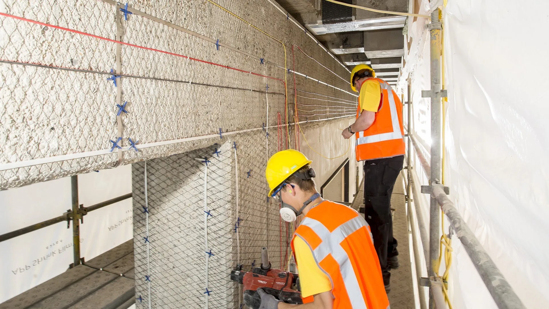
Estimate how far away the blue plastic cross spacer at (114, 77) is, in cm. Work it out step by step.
Edge pixels: (112, 68), (116, 86)
True size ≈ 8.2 cm
Size in pixels = √((116 - 112)² + (86 - 68)²) = 18 px
Focal length ≈ 310 px
Depth = focal length × true size / size in pixels = 310 × 8.2 / 18 = 141.2 cm
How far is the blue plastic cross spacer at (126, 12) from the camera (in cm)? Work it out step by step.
Edge pixels: (121, 7), (127, 20)
True size ≈ 6.3 cm
Size in pixels = √((127 - 121)² + (20 - 7)²) = 14 px
Depth = focal length × true size / size in pixels = 310 × 6.3 / 14 = 139.5 cm
